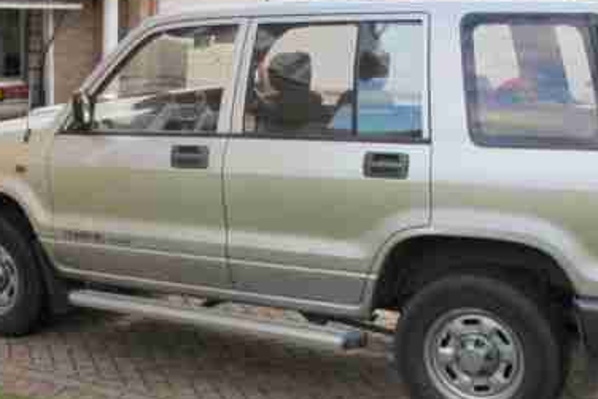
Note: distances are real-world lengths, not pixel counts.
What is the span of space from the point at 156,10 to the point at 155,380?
520 inches

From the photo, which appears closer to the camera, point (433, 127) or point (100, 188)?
point (433, 127)

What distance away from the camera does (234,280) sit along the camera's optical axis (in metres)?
5.82

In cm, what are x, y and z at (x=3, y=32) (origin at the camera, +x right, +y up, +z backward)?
(-488, 276, -1797)

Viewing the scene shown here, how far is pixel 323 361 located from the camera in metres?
6.59

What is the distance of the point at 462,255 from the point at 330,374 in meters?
1.46

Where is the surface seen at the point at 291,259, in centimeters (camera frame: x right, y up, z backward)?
(-4, -31, -557)

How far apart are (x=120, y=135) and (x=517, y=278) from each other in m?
2.37

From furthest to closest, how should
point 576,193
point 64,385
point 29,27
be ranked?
point 29,27, point 64,385, point 576,193

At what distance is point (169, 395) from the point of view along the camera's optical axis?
231 inches

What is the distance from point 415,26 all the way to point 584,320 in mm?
1640

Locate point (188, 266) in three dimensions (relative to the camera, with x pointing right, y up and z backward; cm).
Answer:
(-61, -37, -592)

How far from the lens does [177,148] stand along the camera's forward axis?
5869 mm

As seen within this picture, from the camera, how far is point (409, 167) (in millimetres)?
5184

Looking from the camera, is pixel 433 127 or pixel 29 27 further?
pixel 29 27

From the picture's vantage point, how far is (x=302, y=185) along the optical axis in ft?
17.9

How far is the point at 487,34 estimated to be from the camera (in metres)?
5.18

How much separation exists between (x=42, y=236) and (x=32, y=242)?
22 centimetres

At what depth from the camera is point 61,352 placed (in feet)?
21.5

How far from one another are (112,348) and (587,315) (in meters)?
3.10

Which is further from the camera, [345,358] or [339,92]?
[345,358]

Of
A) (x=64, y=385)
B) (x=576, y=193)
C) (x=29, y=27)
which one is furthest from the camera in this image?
(x=29, y=27)

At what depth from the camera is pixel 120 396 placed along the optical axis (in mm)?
5826
